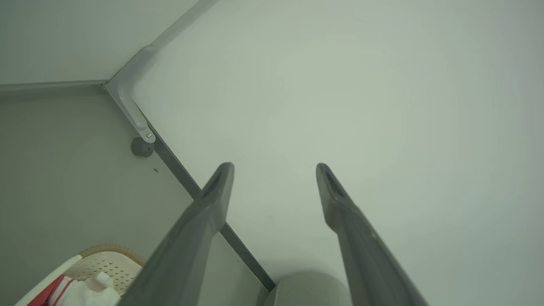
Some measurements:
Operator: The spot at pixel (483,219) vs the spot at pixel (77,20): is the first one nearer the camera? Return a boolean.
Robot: false
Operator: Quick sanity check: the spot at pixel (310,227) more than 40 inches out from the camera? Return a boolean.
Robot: false
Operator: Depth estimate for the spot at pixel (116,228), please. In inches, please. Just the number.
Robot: 19
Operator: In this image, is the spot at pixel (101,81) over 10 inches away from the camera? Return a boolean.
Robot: true
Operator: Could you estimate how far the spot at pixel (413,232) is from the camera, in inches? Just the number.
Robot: 25
